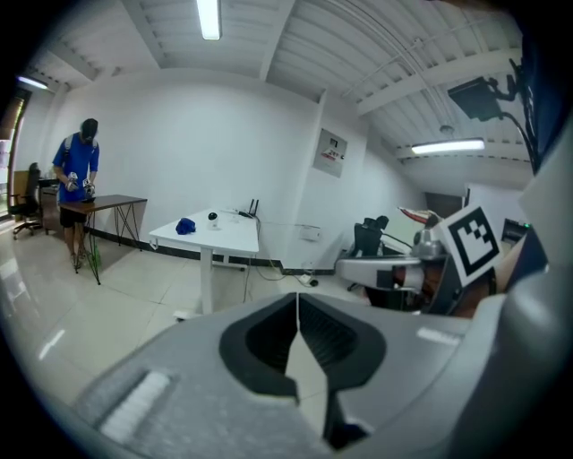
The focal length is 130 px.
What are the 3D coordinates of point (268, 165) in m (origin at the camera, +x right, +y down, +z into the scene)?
(-0.295, -0.812, 1.637)

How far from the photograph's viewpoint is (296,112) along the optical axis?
1547mm

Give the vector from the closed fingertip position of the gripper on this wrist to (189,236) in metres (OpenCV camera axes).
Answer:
(-0.534, -0.011, 0.491)

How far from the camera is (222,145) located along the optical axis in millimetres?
1391

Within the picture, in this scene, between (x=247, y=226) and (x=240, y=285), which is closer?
(x=247, y=226)

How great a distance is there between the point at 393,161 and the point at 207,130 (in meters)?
3.396

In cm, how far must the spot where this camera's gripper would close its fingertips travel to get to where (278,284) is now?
161.6

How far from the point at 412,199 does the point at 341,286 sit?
3097mm

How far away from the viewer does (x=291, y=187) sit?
5.905 ft

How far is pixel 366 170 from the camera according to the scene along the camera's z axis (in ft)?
6.897

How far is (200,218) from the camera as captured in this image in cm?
98.2

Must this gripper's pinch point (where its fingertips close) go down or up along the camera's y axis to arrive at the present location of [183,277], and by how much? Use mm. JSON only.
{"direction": "down", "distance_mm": 491}

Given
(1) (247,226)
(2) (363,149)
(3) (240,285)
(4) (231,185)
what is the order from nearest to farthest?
(1) (247,226) → (3) (240,285) → (4) (231,185) → (2) (363,149)

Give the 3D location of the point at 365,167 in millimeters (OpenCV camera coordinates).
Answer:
(1317, -1075, 2081)

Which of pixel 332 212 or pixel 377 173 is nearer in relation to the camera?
pixel 332 212

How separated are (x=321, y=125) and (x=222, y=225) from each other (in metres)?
1.703

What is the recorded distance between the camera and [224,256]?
5.226 feet

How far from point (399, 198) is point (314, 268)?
102.11 inches

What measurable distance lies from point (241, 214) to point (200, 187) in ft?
2.114

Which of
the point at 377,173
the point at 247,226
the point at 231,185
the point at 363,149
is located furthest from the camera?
the point at 377,173

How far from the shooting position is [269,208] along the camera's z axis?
1776 millimetres

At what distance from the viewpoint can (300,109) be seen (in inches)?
61.02

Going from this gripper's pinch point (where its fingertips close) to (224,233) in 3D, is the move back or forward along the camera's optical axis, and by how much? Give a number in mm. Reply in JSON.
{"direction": "forward", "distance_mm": 676}

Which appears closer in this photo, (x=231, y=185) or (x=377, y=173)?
(x=231, y=185)

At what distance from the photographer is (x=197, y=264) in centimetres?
151.5

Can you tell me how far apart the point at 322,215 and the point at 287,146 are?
3.453ft

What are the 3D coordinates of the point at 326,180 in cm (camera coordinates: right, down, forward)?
(47.0, -63.2, 170.5)
